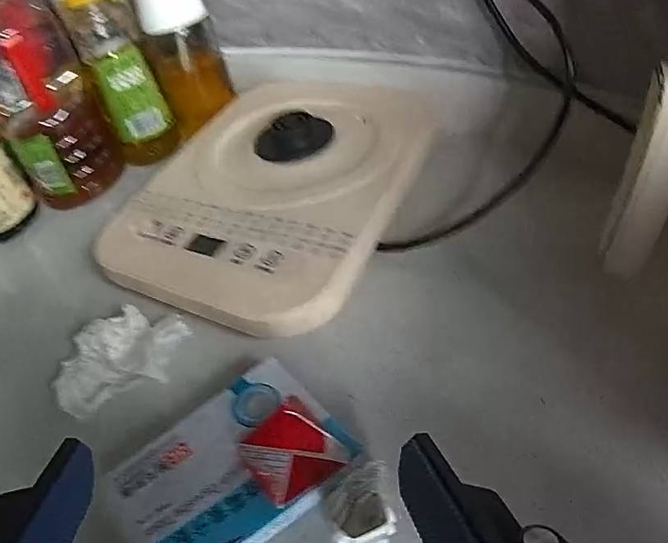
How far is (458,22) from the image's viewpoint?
1.036 ft

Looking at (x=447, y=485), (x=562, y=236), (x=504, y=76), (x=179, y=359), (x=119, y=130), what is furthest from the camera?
(x=119, y=130)

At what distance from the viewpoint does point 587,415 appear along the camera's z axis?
0.207m

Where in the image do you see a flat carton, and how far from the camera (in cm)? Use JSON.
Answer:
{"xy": [236, 504], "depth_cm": 18.1}

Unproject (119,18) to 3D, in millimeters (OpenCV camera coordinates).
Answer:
(-153, -197, 322)

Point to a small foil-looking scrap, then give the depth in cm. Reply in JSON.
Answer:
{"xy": [361, 511], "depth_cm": 15.7}

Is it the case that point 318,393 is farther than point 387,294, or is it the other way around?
point 387,294

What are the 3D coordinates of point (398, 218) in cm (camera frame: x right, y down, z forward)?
(4.0, -3.3, 30.9)

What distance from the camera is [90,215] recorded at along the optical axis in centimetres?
36.8

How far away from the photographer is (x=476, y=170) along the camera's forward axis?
1.087 ft

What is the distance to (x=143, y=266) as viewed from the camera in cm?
27.6

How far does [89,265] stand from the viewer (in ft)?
1.067

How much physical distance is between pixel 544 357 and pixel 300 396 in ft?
0.398

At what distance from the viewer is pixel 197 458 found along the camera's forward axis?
0.196 meters

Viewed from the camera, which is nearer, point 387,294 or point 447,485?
point 447,485

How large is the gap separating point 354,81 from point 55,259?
10.64 inches

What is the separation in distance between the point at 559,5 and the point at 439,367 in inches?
9.54

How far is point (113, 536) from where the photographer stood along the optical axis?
0.192 metres

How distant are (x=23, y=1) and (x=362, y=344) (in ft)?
1.128

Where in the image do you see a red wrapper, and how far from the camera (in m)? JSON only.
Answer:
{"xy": [292, 459], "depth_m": 0.185}
